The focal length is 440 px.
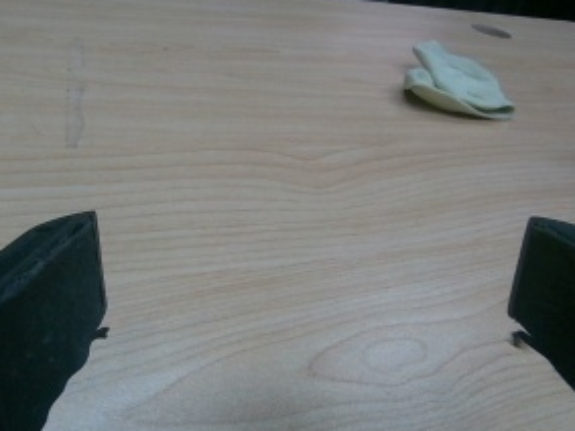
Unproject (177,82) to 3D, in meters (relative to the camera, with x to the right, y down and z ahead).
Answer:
(-0.073, -0.088, 0.290)

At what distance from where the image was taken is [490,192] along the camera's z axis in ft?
0.826

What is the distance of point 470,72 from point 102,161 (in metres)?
0.293

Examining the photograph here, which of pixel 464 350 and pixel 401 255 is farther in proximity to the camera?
pixel 401 255

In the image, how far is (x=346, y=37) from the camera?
437 millimetres

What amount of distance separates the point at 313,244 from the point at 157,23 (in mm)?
285

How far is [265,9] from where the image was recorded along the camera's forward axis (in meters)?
0.467

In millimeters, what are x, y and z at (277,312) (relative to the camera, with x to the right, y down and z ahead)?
(-4, 35, 159)

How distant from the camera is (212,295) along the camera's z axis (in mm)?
159

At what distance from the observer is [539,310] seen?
0.087 m

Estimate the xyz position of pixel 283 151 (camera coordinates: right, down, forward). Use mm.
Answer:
(-3, -36, 247)

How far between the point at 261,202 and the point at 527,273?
0.133 metres

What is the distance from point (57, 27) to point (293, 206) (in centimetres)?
25.9

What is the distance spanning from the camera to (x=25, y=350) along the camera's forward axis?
0.062 meters

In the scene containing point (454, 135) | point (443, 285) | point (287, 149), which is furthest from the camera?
point (454, 135)

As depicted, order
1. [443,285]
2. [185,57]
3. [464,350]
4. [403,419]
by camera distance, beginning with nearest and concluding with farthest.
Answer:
[403,419] < [464,350] < [443,285] < [185,57]

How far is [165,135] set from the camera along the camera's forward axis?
23.7 centimetres

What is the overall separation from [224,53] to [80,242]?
0.299m

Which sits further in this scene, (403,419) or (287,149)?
(287,149)

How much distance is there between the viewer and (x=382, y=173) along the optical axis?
246 mm

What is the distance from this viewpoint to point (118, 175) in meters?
0.203

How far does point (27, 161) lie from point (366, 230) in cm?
16.0

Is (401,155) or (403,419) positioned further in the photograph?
(401,155)
